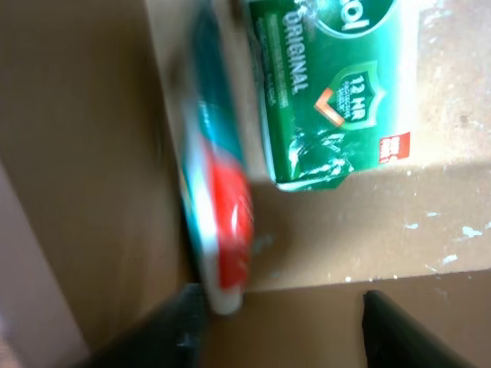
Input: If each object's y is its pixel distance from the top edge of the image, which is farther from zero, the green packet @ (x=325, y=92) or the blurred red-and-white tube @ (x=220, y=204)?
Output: The blurred red-and-white tube.
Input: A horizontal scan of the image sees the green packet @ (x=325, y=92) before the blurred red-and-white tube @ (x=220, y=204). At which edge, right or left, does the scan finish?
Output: Left.
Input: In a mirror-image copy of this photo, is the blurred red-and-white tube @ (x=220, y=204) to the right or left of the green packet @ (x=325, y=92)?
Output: Right.
